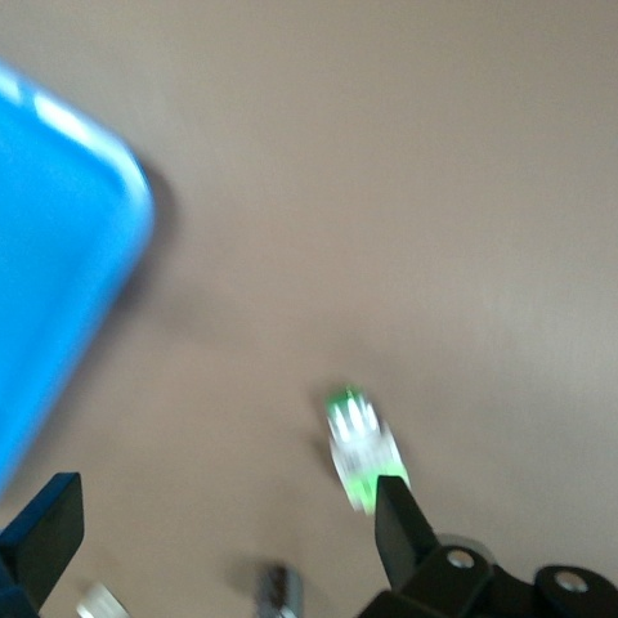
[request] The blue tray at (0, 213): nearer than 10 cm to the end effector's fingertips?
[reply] No
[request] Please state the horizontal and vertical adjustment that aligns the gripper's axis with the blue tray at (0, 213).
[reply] 15.5 cm left and 11.3 cm up
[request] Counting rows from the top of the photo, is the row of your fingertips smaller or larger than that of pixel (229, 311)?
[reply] Larger
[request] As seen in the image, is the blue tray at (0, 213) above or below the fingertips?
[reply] Above
